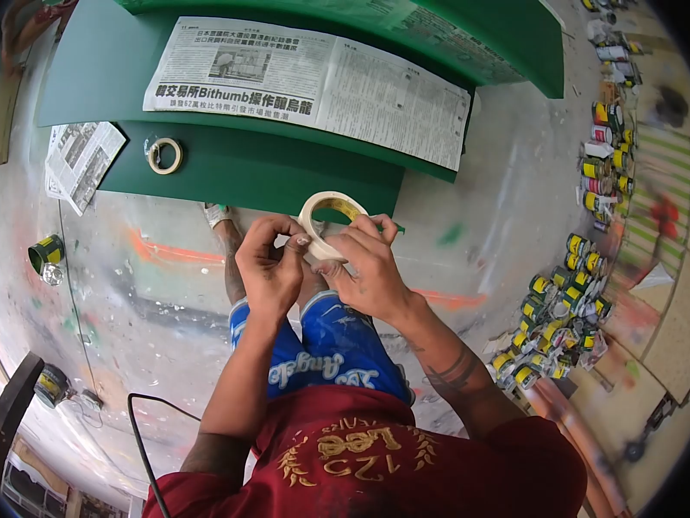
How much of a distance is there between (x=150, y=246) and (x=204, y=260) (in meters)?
0.289

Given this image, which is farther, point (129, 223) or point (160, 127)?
point (129, 223)

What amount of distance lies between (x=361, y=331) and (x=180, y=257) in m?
0.927

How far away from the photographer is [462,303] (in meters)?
1.600

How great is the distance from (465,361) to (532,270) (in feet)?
5.753

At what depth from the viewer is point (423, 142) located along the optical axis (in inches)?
18.83

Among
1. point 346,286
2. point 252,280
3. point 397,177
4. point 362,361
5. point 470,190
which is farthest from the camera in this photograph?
point 470,190

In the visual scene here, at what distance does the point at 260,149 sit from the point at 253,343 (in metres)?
0.509

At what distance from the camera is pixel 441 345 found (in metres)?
0.344

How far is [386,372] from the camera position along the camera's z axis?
520 millimetres

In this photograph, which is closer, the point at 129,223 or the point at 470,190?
the point at 129,223

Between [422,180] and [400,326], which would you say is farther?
[422,180]

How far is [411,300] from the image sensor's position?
1.135 ft

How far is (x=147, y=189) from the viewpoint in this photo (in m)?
0.599

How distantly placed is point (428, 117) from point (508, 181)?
1.150 meters

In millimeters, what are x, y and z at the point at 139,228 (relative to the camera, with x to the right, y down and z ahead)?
(-939, -138, 943)

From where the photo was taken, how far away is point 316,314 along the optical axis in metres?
0.672

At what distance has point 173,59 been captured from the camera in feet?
0.985

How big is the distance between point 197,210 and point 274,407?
2.933ft

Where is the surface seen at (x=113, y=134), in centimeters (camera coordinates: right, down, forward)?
(-65.3, -35.5, 47.1)

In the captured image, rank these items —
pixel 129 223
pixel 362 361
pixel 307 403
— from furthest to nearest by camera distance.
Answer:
pixel 129 223
pixel 362 361
pixel 307 403

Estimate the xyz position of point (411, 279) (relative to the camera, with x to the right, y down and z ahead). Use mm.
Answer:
(368, 111, 1440)

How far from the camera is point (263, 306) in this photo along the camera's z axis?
11.91 inches
